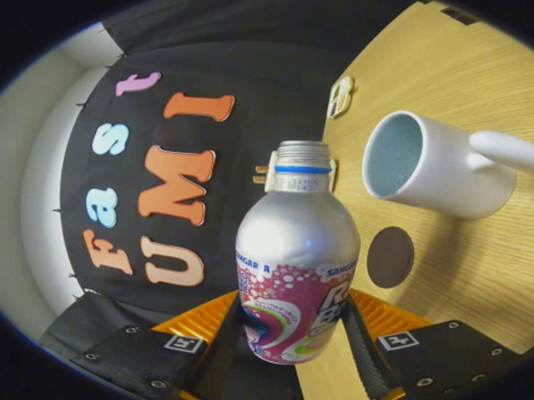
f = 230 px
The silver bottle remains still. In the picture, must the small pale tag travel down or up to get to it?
Down
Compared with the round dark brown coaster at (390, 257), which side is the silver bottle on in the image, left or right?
Left
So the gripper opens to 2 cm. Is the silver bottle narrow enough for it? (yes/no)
No
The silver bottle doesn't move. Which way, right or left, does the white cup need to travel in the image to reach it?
Left
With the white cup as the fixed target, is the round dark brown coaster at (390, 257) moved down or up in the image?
Up
